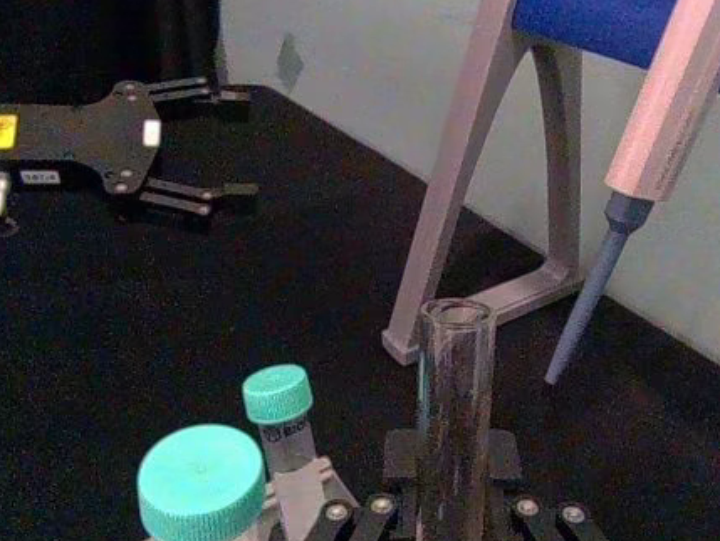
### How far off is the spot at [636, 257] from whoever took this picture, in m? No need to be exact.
0.45

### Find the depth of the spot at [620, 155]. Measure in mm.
251

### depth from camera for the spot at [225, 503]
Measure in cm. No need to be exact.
18

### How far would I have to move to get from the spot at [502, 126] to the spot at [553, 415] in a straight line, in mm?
253

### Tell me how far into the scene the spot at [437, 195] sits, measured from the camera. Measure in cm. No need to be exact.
38

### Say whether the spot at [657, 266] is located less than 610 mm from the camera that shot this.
yep

